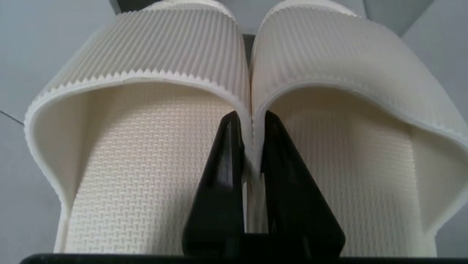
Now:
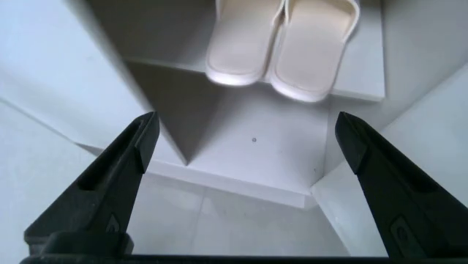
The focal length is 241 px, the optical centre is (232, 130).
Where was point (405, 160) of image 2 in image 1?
on the gripper
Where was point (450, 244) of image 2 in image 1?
on the gripper
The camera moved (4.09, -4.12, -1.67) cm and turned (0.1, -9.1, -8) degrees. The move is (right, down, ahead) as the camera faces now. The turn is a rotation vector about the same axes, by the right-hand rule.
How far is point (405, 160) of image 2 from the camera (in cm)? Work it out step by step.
Same point in image 1: it moves with the camera, so can't triangulate
Depth: about 8.9 cm
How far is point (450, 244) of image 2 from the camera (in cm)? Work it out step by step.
Same point in image 1: it moves with the camera, so can't triangulate
Depth: about 6.4 cm
